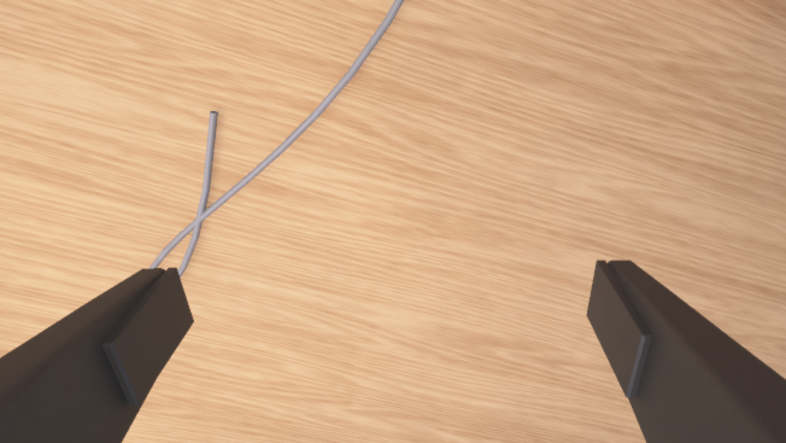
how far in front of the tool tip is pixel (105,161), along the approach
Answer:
3.8 inches
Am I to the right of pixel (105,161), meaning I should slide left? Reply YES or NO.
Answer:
YES
